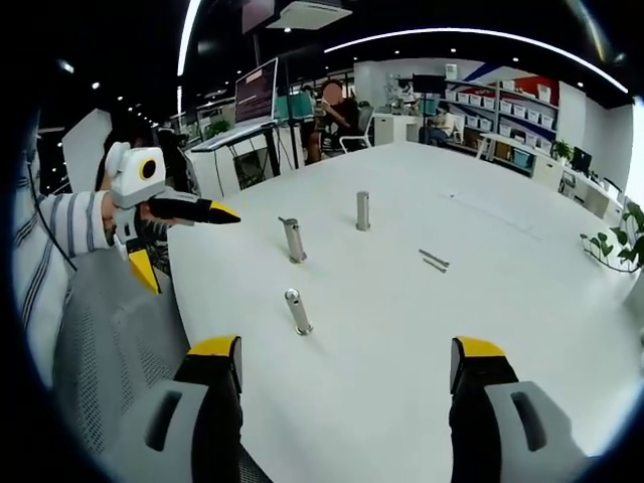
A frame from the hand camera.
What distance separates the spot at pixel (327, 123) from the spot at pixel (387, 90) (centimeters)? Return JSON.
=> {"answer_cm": 417.5}
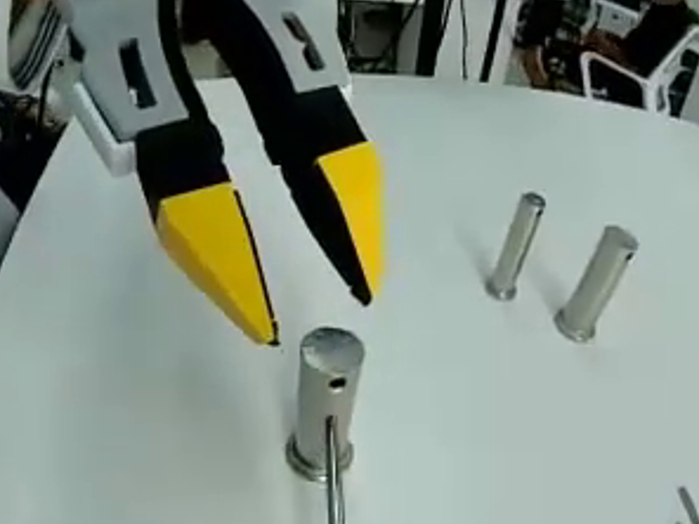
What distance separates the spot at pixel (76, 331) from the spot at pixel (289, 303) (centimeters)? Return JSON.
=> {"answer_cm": 11.0}
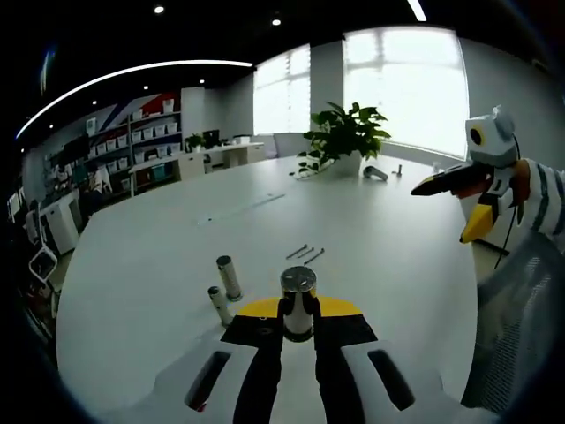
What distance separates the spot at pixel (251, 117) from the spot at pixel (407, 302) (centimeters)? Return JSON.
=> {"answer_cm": 472.5}
